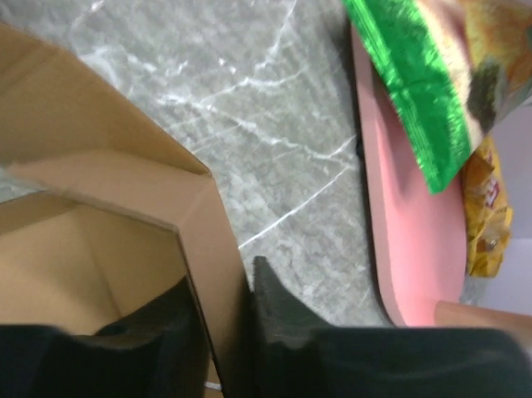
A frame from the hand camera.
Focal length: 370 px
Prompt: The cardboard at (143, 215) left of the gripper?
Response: Yes

